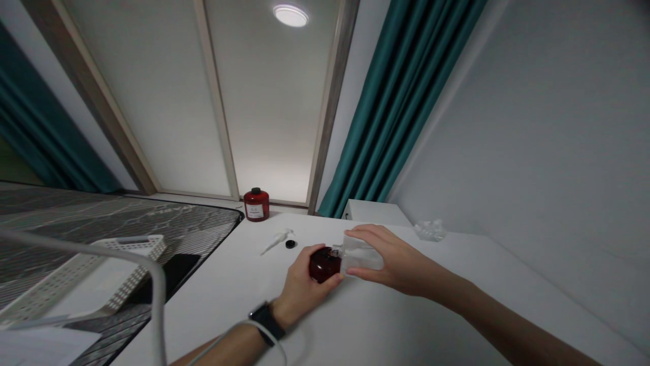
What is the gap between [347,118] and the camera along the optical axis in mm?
1019

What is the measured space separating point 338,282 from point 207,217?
31.37 inches

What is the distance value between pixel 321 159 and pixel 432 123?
0.870 m

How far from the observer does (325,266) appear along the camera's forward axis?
11.15 inches

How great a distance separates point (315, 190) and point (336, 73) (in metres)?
1.113

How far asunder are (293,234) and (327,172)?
89.6cm

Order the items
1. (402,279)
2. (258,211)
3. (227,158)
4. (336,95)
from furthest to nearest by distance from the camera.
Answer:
(227,158) → (336,95) → (258,211) → (402,279)

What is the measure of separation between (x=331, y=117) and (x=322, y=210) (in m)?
1.034

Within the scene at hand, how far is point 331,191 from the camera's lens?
53.84 inches

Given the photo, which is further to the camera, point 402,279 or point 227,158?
point 227,158

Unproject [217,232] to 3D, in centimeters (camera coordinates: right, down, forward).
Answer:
(-46.3, 27.3, 69.2)

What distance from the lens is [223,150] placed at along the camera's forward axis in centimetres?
142.6

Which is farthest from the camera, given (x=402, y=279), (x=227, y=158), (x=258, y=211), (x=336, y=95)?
(x=227, y=158)

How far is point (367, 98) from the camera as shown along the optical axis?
2.970 ft

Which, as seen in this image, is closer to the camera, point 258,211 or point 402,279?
point 402,279

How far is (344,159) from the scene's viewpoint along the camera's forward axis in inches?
45.74

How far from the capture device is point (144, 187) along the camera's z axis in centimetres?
168.9

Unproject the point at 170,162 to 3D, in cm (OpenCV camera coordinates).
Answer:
(-153.4, -30.7, 159.2)

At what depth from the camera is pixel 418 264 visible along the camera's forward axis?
7.87 inches

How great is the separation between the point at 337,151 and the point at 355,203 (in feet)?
1.754

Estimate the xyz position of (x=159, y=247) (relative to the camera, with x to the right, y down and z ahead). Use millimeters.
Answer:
(-574, 286, 555)

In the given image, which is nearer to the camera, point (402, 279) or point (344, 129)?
point (402, 279)

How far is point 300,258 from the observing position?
0.285 m
